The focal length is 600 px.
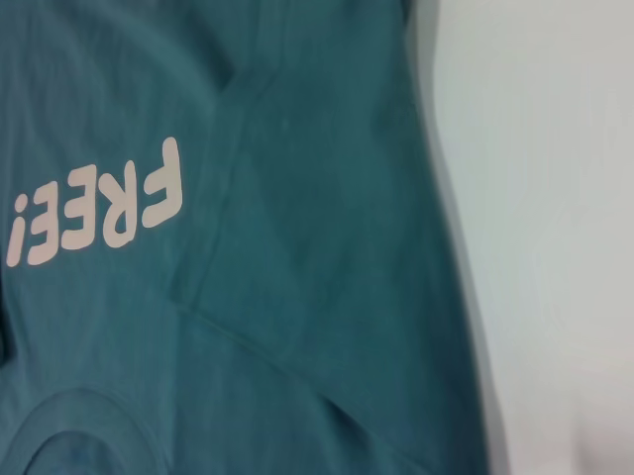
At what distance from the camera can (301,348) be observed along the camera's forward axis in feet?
0.862

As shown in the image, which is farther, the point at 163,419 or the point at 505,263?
the point at 163,419

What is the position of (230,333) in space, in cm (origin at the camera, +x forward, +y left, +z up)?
(29.0, 4.5, -4.5)

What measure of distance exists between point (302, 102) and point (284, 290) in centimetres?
9.0

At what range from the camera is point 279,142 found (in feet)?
0.947

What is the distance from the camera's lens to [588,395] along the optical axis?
0.201 meters

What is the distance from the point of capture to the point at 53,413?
0.365m

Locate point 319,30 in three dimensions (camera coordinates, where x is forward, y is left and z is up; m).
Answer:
(0.285, 0.002, 0.099)

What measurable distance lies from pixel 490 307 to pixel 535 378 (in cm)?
2.9

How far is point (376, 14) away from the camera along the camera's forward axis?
26.6cm

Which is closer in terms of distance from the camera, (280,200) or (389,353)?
(389,353)

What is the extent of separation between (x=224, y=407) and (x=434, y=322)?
4.56 inches

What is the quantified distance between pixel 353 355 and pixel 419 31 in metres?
0.140

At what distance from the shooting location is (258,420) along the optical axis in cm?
27.3

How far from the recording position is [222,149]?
12.22 inches

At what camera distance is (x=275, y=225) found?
0.926 ft

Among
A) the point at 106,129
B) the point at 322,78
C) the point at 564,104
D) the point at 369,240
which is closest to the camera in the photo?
the point at 564,104

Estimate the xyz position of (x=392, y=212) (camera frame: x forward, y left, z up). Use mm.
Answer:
(245, -29, 12)

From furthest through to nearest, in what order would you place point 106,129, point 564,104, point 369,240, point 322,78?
point 106,129
point 322,78
point 369,240
point 564,104

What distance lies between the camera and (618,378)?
0.197 m

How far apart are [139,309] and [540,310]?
21.6 cm

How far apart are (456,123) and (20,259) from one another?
319 mm

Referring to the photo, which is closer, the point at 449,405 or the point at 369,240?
the point at 449,405
